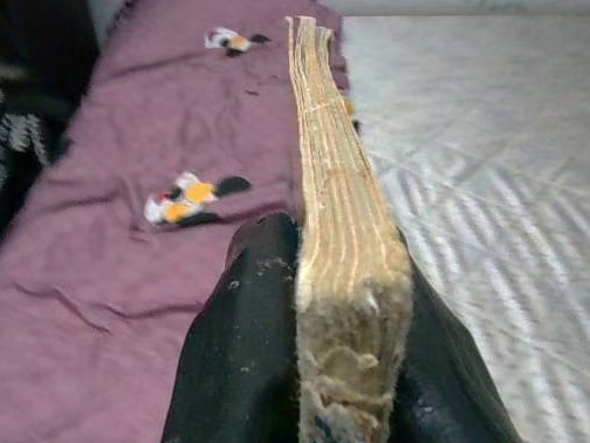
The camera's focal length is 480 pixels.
Tell me how far it is between the purple blanket near <139, 278> and the old book near <340, 243>. In mm, please. Just the number.
508
From the camera's point of view, which is nearer: the old book near <340, 243> or the point at <424, 211>?
old book near <340, 243>
From this vantage point, how far off is the purple blanket near <139, 278>, in mm? Just the number.
535
What's the distance from my viewpoint to the point at <59, 368>, in mm? Just the number.
451
